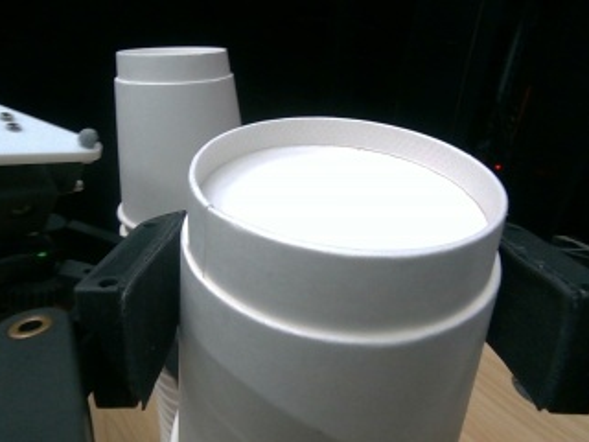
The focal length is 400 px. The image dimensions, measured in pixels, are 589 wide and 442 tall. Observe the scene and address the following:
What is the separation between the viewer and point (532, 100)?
1.866 metres

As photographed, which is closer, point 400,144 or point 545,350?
point 545,350

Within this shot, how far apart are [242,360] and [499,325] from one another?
57 millimetres

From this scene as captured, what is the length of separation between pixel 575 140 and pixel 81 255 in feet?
5.820

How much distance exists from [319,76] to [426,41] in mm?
394

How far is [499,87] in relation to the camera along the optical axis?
6.369 feet

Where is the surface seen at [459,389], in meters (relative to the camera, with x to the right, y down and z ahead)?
(0.030, 0.031, 0.073)

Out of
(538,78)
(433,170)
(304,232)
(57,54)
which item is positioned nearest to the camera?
(304,232)

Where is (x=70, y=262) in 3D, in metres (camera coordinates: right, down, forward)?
(-0.099, 0.018, 0.173)

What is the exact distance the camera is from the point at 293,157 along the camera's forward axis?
9.5cm

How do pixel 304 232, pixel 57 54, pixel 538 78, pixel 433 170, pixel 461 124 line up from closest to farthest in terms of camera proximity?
pixel 304 232 → pixel 433 170 → pixel 57 54 → pixel 461 124 → pixel 538 78

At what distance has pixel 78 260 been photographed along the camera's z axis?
18.0cm

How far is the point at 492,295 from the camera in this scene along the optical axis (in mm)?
70

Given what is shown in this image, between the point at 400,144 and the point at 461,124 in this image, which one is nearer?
the point at 400,144

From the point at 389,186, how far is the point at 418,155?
0.015 m

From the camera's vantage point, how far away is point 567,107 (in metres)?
1.560

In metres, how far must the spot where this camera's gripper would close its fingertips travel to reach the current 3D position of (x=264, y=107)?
1.394

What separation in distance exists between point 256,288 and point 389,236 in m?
0.026

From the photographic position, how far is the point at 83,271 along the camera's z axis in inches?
6.76

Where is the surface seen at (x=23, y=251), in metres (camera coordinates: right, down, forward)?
(-0.110, 0.012, 0.158)

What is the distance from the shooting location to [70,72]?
1.086 meters

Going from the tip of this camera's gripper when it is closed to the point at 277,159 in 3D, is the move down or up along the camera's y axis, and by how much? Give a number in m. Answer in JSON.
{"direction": "up", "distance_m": 0.021}

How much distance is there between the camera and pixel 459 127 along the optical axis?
1.481m

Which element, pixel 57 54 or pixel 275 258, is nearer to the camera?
pixel 275 258

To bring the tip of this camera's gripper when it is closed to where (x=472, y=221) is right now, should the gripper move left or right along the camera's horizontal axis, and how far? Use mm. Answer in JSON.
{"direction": "right", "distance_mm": 28}

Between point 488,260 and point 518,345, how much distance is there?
0.027 meters

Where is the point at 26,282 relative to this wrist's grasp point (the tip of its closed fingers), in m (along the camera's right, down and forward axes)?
(-0.115, 0.019, 0.047)
